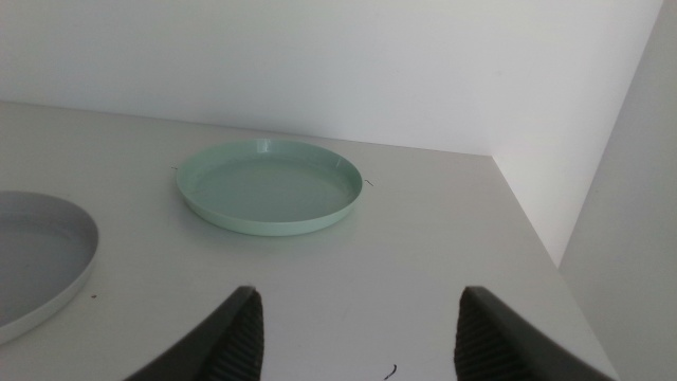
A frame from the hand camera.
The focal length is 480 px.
### For reaching the grey-blue bowl at 32,259, does the mint bowl at 270,185 go up or down in the picture?
down

### Tell me which way the grey-blue bowl at 32,259 should move sideways to be centred in the frame.
right

### To bring the mint bowl at 270,185 to the grey-blue bowl at 32,259, is the motion to the right or to the left in the image?
left

### After a forward step of 50 centimeters, would the gripper's fingertips sit short of the mint bowl at 270,185? Answer yes or no.
no

### Picture the gripper moving 46 centimeters forward the way it points: would its fingertips end up past the grey-blue bowl at 32,259? Answer yes or no.
yes

